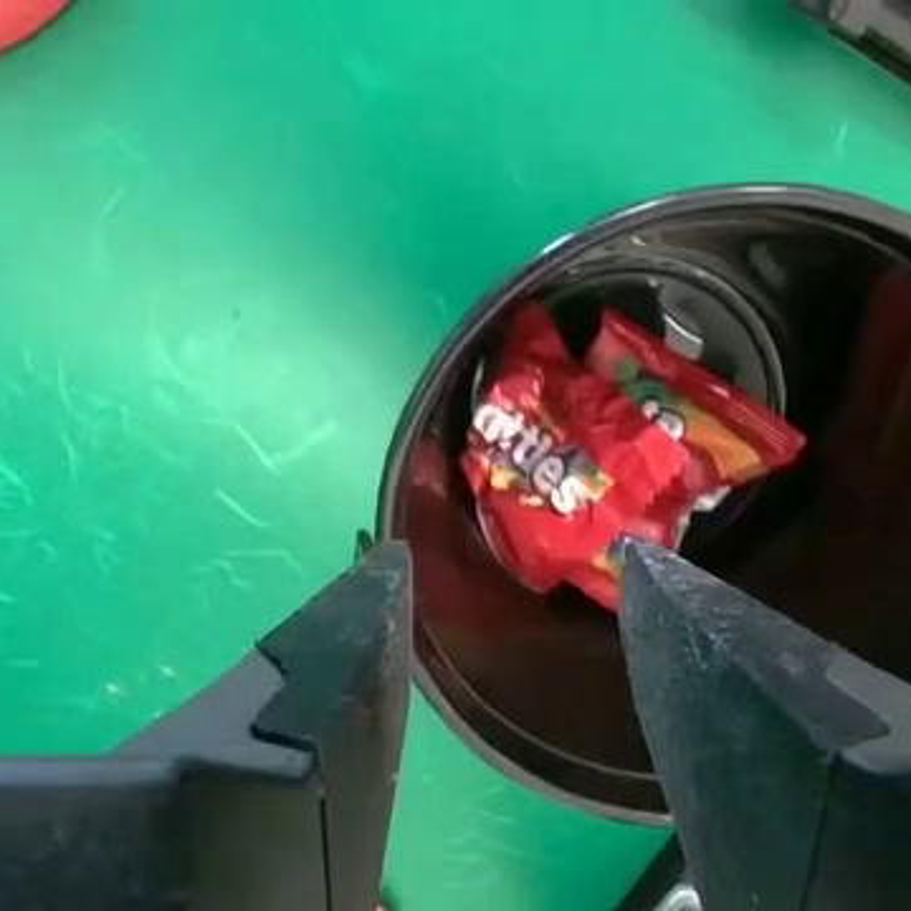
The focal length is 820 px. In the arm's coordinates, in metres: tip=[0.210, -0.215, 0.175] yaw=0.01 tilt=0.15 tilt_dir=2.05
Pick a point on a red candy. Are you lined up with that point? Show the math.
Red candy: at (603, 456)
Going straight down, the gripper lands at: (531, 408)
Gap right in the picture ~ 0.021 m
Gap up in the picture ~ -0.011 m
Picture right, in the arm's axes = (cos(yaw), sin(yaw)) = (cos(0.01), sin(0.01)) = (1.000, 0.010)
Picture up, in the arm's axes = (-sin(yaw), cos(yaw)) = (-0.010, 1.000)
Move = gap right * picture right + gap up * picture up = 0.021 * (1.000, 0.010) + (-0.011) * (-0.010, 1.000) = (0.021, -0.011) m
Goal = tip + move = (0.210, -0.215) + (0.021, -0.011) = (0.231, -0.226) m
Length of the move = sqrt(0.021**2 + (-0.011)**2) = 0.024 m
Lined up (within 0.02 m)? 0.024 >= 0.02, so no
